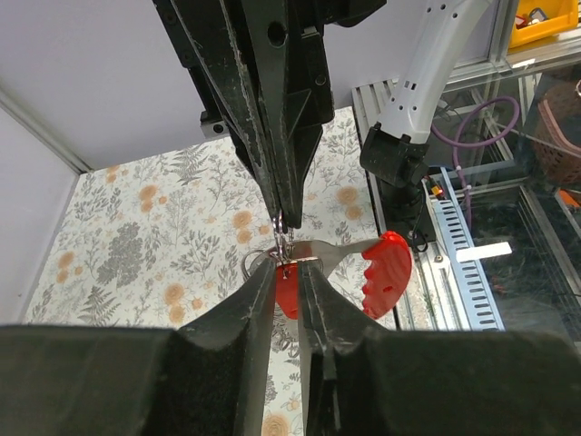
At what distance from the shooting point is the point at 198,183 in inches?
29.97

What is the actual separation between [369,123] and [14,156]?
777 mm

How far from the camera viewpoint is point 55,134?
2.807ft

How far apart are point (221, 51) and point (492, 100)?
0.64 metres

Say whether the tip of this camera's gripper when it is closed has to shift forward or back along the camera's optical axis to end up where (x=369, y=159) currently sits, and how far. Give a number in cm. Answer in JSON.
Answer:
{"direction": "forward", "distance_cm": 36.0}

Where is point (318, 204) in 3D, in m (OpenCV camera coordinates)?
(0.046, -0.033, 0.643)

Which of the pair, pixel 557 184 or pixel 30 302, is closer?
pixel 557 184

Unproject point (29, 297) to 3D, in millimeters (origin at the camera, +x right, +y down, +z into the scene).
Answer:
(-543, 154, 719)

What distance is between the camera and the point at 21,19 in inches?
25.16

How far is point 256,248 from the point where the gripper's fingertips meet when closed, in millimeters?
483

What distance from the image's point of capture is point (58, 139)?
864 mm

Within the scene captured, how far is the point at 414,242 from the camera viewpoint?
0.55 metres

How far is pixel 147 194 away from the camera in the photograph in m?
0.79

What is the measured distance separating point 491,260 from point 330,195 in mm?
279

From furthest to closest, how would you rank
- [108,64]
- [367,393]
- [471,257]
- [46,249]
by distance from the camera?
[46,249], [108,64], [471,257], [367,393]

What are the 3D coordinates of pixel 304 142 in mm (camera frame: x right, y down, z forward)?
(6, -44, 191)

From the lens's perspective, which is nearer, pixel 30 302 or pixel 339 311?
pixel 339 311

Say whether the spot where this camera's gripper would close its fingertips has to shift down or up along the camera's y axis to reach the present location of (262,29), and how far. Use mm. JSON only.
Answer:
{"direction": "up", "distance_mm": 97}

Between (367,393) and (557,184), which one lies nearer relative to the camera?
(367,393)

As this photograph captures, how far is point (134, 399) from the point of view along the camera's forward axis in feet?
0.10

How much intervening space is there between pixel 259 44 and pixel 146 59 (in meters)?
0.69

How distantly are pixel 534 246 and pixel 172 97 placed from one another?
0.75 metres

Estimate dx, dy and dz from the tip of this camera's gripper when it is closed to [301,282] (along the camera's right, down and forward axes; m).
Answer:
(0.007, 0.000, -0.036)

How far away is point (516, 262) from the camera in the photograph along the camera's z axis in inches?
19.34

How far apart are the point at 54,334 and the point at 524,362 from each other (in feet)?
0.14

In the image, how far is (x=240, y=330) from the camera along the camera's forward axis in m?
0.07

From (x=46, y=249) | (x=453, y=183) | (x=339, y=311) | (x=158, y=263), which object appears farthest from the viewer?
(x=46, y=249)
